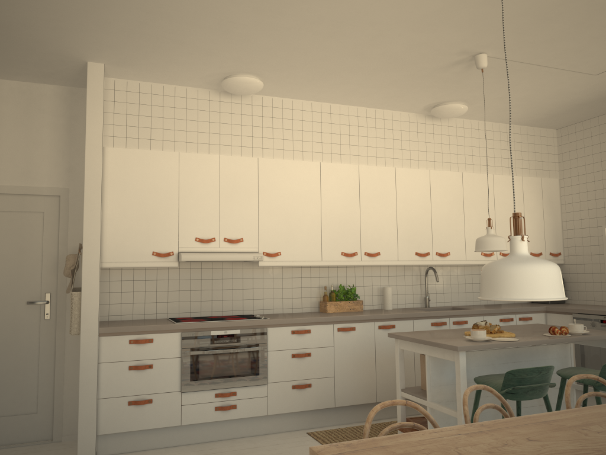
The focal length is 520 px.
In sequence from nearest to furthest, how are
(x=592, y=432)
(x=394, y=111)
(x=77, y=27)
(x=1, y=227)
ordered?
(x=592, y=432)
(x=77, y=27)
(x=1, y=227)
(x=394, y=111)

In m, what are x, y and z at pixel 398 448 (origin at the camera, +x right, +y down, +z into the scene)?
(0.30, 0.70, 1.63)

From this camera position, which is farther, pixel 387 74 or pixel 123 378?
pixel 387 74

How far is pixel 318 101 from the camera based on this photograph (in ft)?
16.1

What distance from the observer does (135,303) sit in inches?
176

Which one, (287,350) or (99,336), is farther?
(287,350)

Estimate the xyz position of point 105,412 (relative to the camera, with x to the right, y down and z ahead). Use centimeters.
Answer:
(-143, 136, 379)

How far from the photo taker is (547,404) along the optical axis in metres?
3.09

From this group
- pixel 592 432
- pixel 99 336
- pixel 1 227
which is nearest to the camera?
pixel 592 432

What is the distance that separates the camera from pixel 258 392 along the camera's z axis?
13.8ft

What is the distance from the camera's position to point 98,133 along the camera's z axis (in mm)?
3906

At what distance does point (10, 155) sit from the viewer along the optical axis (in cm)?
422

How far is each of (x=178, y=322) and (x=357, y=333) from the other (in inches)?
60.7

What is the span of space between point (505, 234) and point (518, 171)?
74cm

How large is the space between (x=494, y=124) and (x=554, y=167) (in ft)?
3.07

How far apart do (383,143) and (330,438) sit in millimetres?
2730

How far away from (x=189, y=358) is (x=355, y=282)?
190 centimetres

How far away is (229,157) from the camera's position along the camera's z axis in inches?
179

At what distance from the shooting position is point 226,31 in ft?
11.4

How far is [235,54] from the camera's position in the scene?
3.84m

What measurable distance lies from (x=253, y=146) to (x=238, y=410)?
2222 mm

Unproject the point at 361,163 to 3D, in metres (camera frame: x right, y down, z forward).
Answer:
(0.56, -0.57, 5.03)

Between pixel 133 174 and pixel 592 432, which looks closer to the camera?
pixel 592 432
